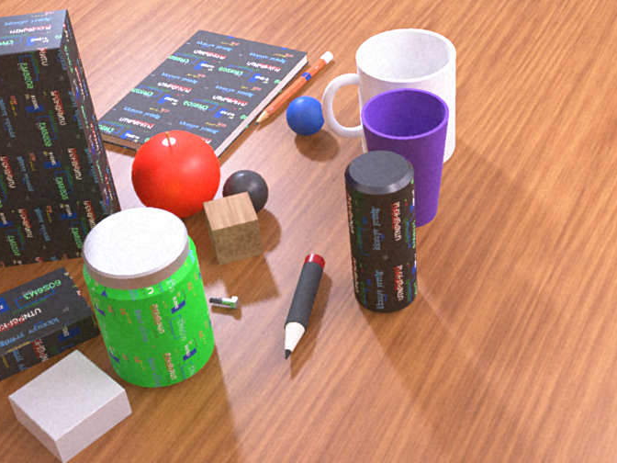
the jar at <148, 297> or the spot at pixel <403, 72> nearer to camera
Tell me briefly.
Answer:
The jar at <148, 297>.
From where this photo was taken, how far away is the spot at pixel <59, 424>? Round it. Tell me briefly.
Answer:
Looks like 0.77 metres.
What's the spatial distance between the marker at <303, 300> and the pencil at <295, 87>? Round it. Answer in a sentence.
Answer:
It's about 0.33 metres.
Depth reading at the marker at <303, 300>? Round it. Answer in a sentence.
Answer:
That's 0.86 metres.
